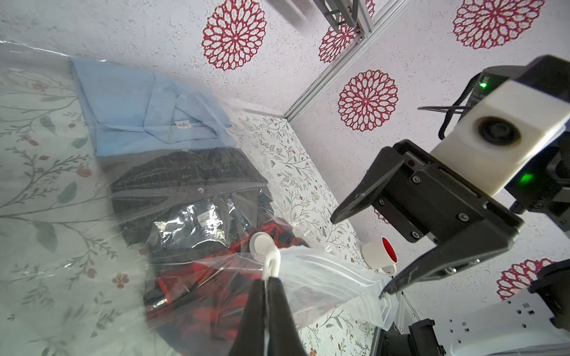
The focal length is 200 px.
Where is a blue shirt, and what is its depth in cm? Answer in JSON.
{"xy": [129, 101], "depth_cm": 37.2}
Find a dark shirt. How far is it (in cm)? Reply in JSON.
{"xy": [185, 172], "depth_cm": 36.8}
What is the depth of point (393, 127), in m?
0.713
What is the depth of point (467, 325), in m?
0.396
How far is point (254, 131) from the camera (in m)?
0.607
